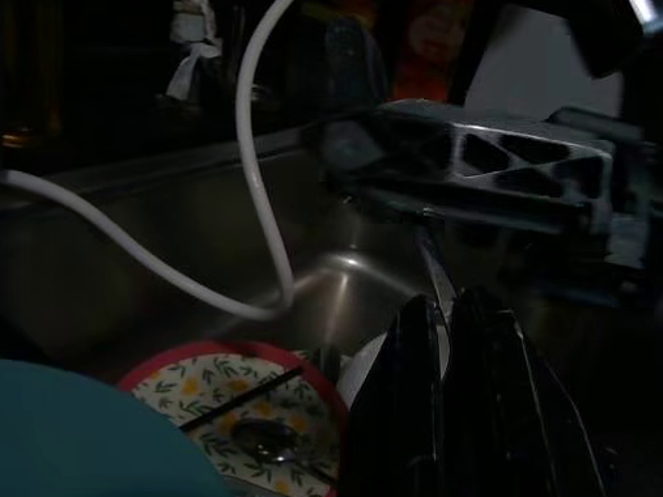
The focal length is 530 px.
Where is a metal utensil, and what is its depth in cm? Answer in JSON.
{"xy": [270, 441], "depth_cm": 45.3}
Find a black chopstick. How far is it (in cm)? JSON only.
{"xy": [288, 376], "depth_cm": 51.4}
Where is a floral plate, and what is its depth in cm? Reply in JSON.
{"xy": [183, 382], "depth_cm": 47.5}
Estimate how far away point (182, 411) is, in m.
0.451
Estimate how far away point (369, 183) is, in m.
0.144
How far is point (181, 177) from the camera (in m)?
0.482
